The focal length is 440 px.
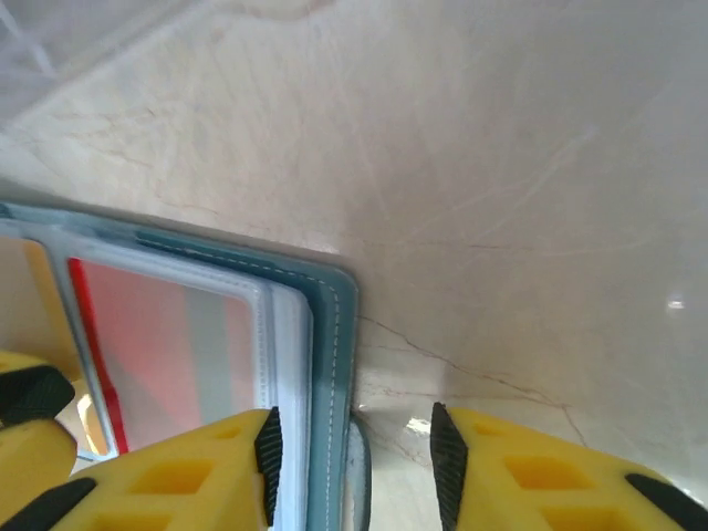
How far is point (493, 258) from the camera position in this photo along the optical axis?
0.08 meters

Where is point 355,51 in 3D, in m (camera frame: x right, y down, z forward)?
(0.001, -0.037, 0.074)

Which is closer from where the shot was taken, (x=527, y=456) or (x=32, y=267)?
(x=527, y=456)

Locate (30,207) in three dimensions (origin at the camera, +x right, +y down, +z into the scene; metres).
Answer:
(-0.091, -0.017, 0.122)

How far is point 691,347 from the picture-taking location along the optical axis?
74 mm

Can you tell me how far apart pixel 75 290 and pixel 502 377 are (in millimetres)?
110

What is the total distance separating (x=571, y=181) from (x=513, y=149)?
0.01 m

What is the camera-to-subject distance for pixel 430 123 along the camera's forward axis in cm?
7.5

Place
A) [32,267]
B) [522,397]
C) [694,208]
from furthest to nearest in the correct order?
1. [32,267]
2. [522,397]
3. [694,208]

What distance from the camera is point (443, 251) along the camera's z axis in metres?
0.08

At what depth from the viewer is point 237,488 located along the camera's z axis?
6.5 centimetres

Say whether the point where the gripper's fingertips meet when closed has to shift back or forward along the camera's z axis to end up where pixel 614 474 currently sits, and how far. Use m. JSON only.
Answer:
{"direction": "back", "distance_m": 0.031}

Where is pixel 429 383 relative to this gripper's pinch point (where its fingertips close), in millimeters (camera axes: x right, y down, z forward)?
(17, -9, 6)

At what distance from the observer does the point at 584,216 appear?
7.2 cm

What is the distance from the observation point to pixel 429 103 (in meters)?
0.07

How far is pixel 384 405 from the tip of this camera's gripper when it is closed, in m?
0.02

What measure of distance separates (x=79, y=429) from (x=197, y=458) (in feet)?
0.36

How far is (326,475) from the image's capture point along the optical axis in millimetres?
117

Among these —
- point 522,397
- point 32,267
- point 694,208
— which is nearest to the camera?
point 694,208

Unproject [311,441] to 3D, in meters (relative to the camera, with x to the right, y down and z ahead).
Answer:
(-0.010, 0.046, 0.113)

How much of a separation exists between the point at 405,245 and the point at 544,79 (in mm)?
37

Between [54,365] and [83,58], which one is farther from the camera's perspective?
[54,365]

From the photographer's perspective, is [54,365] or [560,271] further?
[54,365]

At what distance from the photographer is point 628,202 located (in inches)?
2.70

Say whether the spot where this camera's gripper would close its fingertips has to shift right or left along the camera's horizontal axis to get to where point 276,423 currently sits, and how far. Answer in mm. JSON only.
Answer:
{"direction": "left", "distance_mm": 17}

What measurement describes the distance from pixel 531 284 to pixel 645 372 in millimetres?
26

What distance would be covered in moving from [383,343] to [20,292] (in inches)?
4.33
